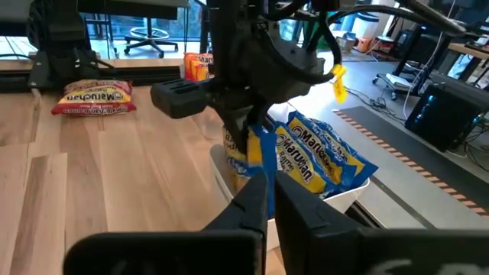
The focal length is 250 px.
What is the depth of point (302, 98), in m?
2.77
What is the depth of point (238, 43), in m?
0.22
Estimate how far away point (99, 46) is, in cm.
280.4
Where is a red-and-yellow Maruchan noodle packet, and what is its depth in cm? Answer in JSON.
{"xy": [95, 98], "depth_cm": 46.7}
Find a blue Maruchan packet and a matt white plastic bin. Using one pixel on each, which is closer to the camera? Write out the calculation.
Blue Maruchan packet: at (350, 169), depth ≈ 28.8 cm
Matt white plastic bin: at (341, 201), depth ≈ 31.8 cm
Depths: 28.8 < 31.8
Closer to the camera: blue Maruchan packet
